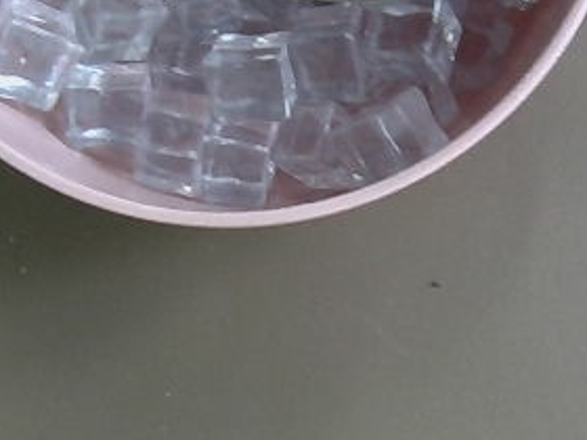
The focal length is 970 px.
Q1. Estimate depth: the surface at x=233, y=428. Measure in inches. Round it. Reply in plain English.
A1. The surface at x=233, y=428 is at a depth of 13 in.

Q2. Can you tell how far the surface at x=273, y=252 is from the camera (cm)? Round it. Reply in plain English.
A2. Measured from the camera, the surface at x=273, y=252 is 34 cm away.

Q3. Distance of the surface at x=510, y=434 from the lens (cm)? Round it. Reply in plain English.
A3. The range from the camera to the surface at x=510, y=434 is 32 cm.

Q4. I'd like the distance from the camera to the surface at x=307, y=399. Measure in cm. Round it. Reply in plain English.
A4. The camera sees the surface at x=307, y=399 at a depth of 33 cm.

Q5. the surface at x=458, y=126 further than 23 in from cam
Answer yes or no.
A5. No

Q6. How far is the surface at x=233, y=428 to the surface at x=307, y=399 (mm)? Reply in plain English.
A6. Measured in 3D, the distance from the surface at x=233, y=428 to the surface at x=307, y=399 is 27 mm.

